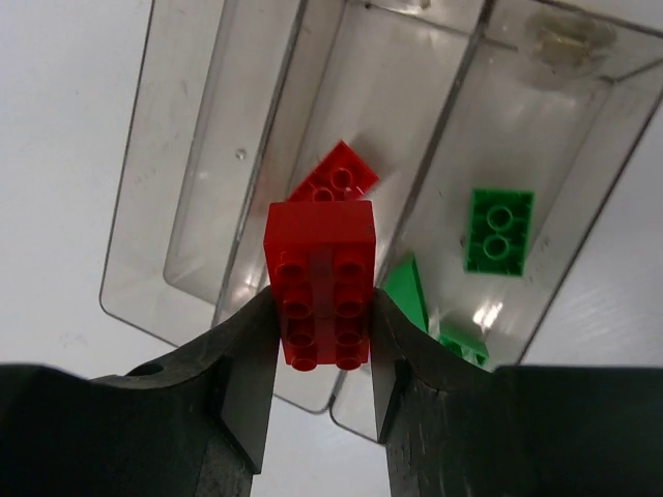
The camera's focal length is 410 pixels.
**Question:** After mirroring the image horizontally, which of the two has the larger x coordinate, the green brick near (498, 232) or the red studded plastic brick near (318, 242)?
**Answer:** the red studded plastic brick

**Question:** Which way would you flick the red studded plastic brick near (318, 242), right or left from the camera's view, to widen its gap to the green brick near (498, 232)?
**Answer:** left

